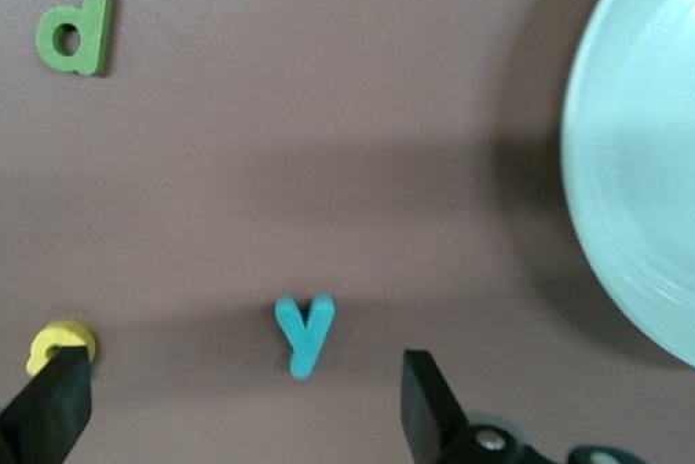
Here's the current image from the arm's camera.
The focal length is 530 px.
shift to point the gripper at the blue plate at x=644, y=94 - right by 14.4 centimeters, then up by 8.3 centimeters
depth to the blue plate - 19.5 centimeters
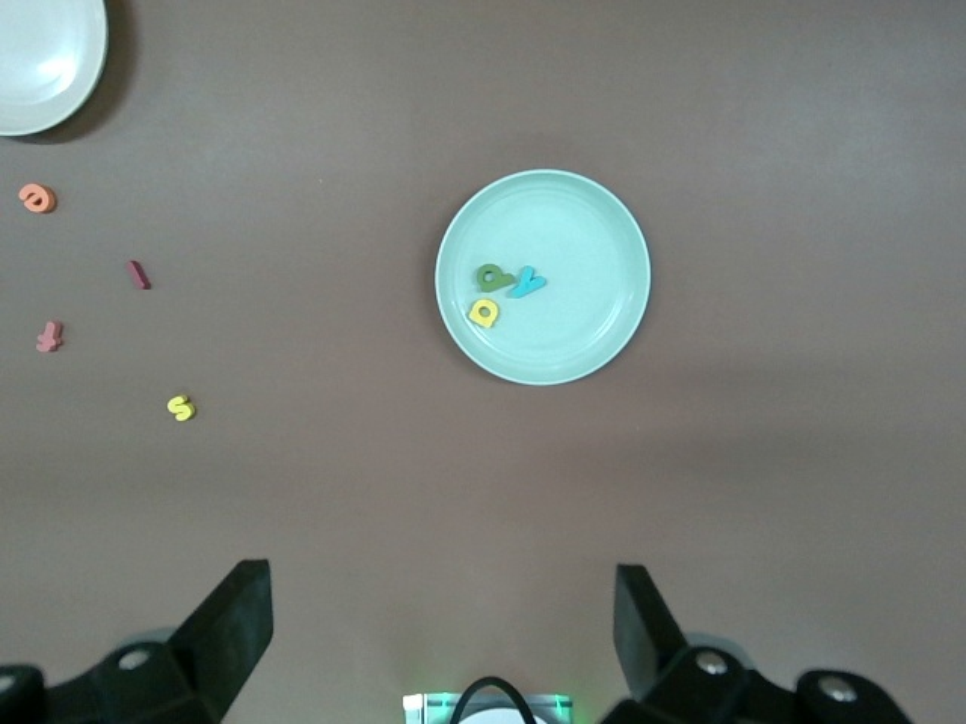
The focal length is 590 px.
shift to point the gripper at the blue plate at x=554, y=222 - right by 7.8 centimeters, then up by 14.7 centimeters
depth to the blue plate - 54.8 centimeters
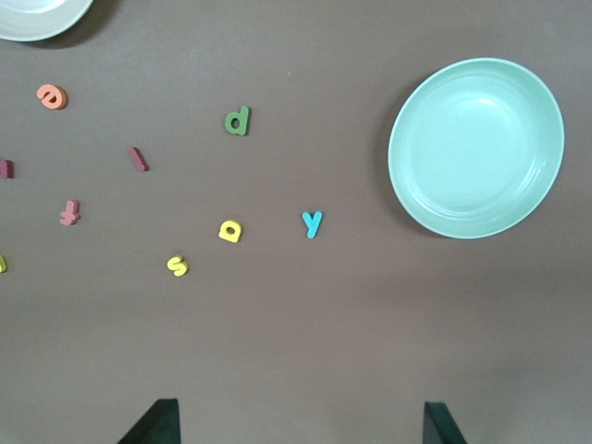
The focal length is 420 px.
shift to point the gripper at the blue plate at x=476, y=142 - right by 18.2 centimeters, then up by 15.8 centimeters
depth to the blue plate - 48.4 centimeters
